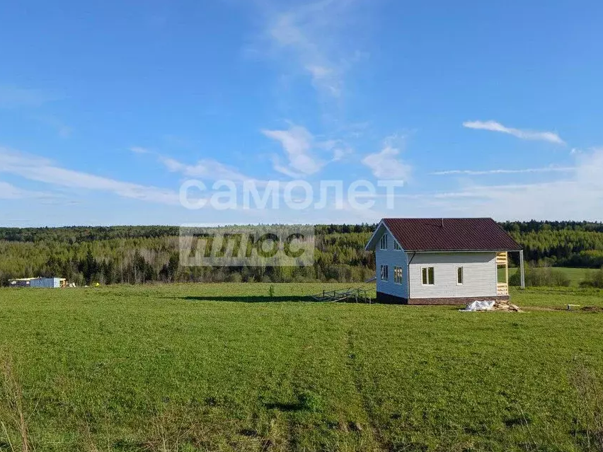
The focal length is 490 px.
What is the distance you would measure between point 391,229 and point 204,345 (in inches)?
632

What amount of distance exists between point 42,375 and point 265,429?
554cm

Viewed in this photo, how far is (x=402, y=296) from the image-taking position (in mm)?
26086

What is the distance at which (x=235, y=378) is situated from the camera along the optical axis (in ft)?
31.5

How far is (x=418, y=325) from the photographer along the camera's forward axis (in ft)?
57.2

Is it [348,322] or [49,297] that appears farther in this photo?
[49,297]

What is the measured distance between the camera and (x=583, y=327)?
54.4 ft

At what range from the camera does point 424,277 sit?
2576 centimetres

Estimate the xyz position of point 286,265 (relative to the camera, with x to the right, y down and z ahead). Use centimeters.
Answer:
(-224, 605, 7443)

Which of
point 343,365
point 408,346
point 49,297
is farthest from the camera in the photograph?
point 49,297

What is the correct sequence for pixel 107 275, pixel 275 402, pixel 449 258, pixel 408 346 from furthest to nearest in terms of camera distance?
1. pixel 107 275
2. pixel 449 258
3. pixel 408 346
4. pixel 275 402

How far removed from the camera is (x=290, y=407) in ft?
25.8

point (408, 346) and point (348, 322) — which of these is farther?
point (348, 322)

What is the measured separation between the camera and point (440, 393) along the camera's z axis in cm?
853

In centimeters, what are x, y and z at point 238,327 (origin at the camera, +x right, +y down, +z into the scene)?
(-217, 346, 1669)

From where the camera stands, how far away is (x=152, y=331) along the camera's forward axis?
15737 mm

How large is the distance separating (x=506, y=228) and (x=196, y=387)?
75.0 m

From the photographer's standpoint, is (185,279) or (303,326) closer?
(303,326)

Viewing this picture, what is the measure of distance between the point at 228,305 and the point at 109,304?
695 cm

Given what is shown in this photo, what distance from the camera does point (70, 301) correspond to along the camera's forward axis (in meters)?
28.3

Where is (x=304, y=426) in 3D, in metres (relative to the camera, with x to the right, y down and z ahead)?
(0.04, 2.86, 6.98)

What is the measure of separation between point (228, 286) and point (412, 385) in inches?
1517

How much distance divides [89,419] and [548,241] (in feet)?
225
